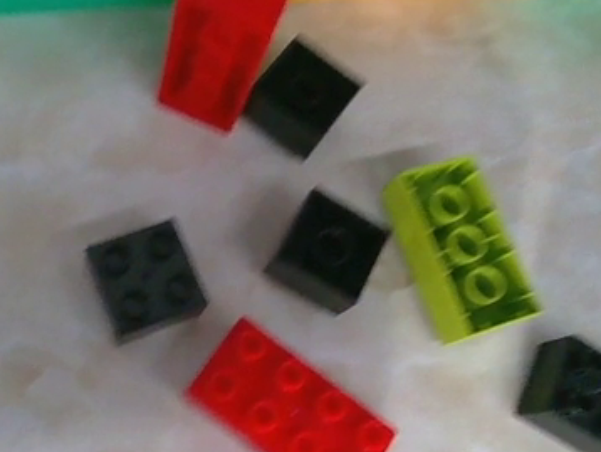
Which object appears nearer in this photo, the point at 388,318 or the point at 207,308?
the point at 207,308

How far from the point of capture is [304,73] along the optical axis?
0.829 feet

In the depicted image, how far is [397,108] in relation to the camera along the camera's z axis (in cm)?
28.8

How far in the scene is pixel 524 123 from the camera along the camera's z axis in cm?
30.5

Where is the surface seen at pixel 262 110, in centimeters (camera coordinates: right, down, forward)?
(-1.4, -4.3, 24.8)

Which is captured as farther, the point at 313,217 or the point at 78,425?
the point at 313,217

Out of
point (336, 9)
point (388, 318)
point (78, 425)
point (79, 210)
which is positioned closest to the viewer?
point (78, 425)

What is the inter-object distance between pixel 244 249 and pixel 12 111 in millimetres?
101

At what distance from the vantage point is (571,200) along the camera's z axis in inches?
11.73

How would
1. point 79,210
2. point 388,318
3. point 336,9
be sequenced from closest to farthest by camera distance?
point 79,210, point 388,318, point 336,9

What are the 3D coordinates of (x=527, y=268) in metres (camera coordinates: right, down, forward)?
(0.090, 0.017, 0.280)

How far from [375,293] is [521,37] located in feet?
0.484

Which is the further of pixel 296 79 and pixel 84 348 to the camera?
pixel 296 79

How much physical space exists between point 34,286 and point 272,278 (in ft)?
0.274

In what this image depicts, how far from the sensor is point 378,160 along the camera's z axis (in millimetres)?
276

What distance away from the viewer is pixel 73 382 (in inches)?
8.27

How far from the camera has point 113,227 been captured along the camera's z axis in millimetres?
233

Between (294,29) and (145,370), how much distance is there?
15.7 cm

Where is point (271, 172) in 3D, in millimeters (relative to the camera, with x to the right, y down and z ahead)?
(-12, -21, 260)

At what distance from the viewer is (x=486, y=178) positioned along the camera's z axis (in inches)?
11.38

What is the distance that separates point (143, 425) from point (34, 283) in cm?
6.2

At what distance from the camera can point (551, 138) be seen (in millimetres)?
307

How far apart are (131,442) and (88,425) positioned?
0.051 feet
